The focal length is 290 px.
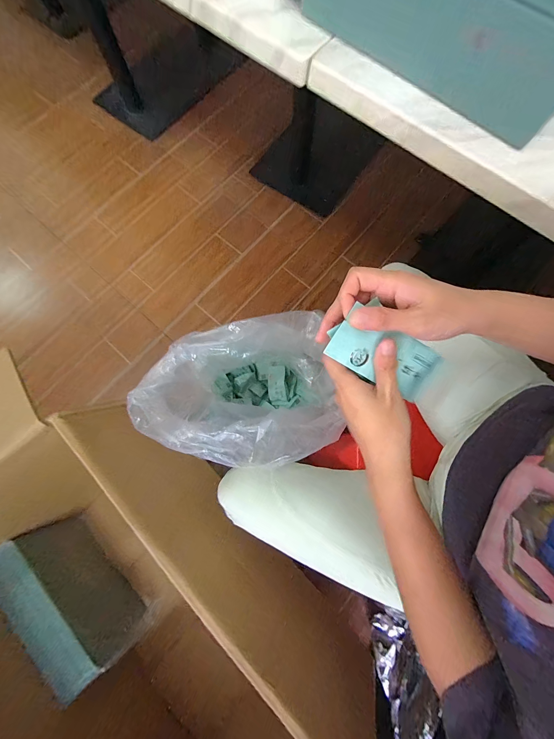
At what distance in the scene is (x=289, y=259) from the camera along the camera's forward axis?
1.12m

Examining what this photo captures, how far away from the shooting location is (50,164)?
4.090ft

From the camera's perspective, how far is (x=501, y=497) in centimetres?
26.5

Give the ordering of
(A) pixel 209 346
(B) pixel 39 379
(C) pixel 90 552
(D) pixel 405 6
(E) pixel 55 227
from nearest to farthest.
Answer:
(D) pixel 405 6, (A) pixel 209 346, (C) pixel 90 552, (B) pixel 39 379, (E) pixel 55 227

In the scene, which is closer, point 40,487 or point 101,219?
point 40,487

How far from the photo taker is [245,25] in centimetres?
41.0

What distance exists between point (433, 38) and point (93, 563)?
126.6 centimetres

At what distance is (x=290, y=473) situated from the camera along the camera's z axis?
463 mm

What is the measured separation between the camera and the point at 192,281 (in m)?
1.15

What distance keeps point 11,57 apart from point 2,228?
2.545 feet

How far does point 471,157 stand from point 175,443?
22.21 inches

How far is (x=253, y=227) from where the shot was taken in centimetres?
117.3

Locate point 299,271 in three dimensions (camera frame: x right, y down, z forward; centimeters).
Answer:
(8.7, -37.8, 111.9)

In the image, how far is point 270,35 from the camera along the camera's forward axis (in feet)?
1.33

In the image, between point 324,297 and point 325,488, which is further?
point 324,297

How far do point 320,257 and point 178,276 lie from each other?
22.08 inches

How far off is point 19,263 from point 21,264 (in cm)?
1.1

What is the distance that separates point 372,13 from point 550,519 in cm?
56.6

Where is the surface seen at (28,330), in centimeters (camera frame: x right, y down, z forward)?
(-91.8, -14.4, 107.3)

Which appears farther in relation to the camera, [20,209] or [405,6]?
[20,209]

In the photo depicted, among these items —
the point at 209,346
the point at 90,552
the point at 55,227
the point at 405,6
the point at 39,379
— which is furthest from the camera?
the point at 55,227

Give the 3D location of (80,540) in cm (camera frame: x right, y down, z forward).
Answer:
(-57.9, 50.5, 85.7)

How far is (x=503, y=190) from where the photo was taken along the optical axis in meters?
0.35
